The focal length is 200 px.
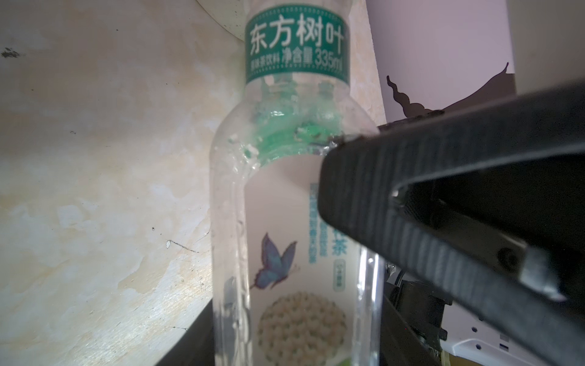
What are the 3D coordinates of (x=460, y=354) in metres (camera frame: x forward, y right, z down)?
(0.278, 0.225, 0.230)

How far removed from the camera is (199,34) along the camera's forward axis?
0.773 ft

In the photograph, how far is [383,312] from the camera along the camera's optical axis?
0.069 m

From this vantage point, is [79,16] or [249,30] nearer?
[249,30]

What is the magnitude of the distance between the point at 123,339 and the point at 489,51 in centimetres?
70.4

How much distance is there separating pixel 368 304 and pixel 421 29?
0.610 meters

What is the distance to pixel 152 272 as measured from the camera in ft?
0.667

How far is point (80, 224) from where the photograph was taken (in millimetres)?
172

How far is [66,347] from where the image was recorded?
0.544 ft

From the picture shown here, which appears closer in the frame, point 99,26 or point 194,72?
point 99,26

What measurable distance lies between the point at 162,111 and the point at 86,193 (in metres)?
0.094

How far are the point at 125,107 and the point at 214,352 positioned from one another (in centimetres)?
21.7

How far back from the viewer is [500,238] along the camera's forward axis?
0.257 ft

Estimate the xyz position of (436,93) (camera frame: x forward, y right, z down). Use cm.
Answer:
(49.7, 34.3, -18.4)

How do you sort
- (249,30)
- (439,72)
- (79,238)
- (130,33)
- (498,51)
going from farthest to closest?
(439,72)
(498,51)
(130,33)
(79,238)
(249,30)

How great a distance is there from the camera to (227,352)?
52 millimetres

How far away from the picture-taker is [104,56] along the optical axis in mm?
183
